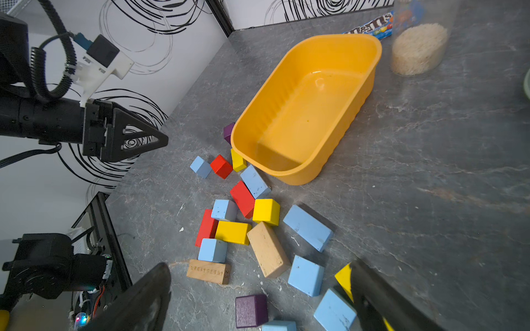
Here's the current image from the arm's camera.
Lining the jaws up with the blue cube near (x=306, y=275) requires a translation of 51 millimetres to the right and 106 millimetres down.
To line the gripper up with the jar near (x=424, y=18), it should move 197 millimetres to the right and 135 millimetres up.
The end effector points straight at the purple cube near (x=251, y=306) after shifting 10 millimetres to the left and 148 millimetres down.
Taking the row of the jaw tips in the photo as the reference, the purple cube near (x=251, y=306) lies below it.
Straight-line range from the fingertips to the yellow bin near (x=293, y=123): 288 millimetres.
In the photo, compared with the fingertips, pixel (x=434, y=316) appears lower.
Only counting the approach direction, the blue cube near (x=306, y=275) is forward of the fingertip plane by 70 millimetres.
